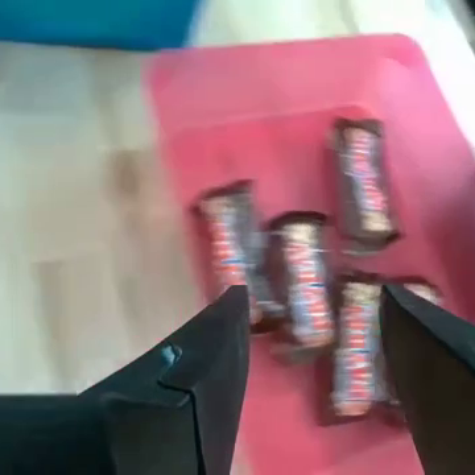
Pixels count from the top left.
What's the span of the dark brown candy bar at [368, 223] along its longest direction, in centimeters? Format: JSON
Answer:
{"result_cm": 9.5}
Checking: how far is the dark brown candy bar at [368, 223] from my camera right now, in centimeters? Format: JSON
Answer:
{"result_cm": 28.5}
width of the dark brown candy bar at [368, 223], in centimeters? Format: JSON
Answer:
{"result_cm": 3.2}
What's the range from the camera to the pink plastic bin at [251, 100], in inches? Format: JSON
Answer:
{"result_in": 11.7}
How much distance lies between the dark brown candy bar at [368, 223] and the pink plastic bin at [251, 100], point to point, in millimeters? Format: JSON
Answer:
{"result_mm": 116}
